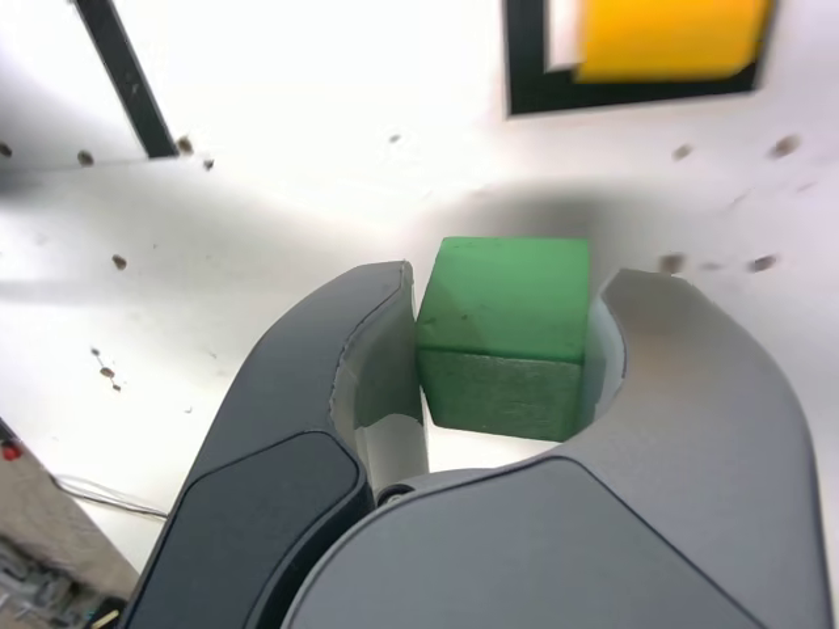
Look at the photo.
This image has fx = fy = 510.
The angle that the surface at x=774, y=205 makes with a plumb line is 90 deg.
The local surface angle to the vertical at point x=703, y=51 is 74 deg.
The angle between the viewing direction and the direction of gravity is 38 deg.
